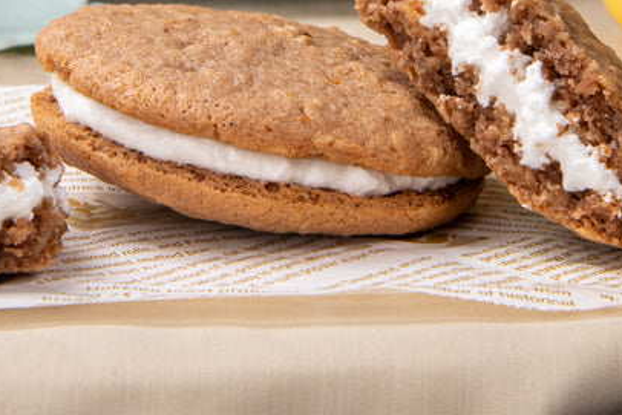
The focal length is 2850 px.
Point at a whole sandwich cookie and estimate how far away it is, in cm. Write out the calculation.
Pixel: (250, 120)
Edges: (39, 58), (480, 181)
Size in the image = √((480 - 39)² + (181 - 58)²) = 458 px
Physical size ≈ 7.6 cm
Depth = focal length × physical size / size in the image = 2850 × 7.6 / 458 = 47.3 cm
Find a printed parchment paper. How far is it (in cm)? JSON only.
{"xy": [101, 232], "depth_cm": 47.8}
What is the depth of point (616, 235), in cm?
46.4
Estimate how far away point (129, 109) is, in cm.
47.1
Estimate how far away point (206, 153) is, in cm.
47.1
